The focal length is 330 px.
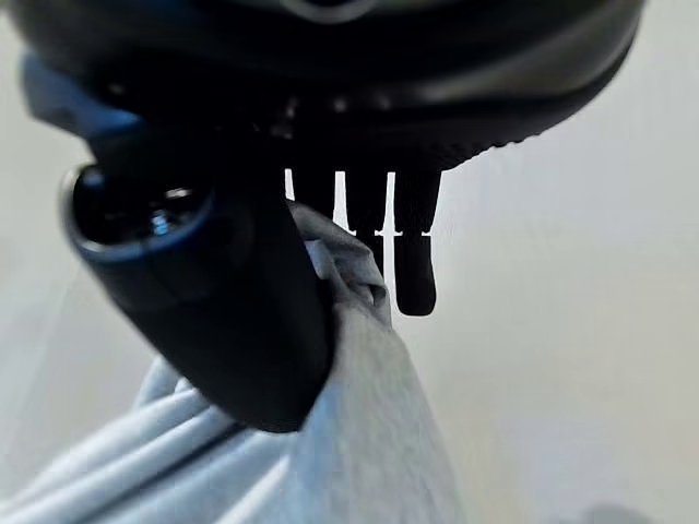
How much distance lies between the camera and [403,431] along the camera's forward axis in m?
0.078

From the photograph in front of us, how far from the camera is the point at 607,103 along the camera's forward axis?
0.323 metres

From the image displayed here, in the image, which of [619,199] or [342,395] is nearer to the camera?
[342,395]

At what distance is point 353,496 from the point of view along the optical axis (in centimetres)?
6.5

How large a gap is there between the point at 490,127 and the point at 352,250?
5.1 cm

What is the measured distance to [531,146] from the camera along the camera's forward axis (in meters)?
0.329

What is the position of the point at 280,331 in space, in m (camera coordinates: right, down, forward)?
(-0.013, 0.011, 0.064)

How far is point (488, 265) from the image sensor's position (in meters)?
0.307

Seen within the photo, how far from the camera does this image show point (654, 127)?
0.307 m

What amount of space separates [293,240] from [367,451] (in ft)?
0.153

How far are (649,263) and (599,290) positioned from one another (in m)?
0.048

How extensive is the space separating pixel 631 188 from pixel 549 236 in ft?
0.276

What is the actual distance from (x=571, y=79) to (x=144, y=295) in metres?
0.085

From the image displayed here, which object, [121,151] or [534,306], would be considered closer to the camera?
[121,151]

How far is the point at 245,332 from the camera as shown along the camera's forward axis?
61 millimetres

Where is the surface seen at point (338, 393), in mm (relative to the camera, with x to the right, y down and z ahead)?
(-2, 26, 72)

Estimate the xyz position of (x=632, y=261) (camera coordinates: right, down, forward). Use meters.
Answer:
(0.245, -0.010, 0.284)

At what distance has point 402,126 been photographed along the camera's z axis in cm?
6.1

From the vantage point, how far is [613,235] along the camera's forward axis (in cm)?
29.3

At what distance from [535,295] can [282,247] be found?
293 millimetres

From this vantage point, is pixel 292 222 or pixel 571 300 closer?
pixel 292 222
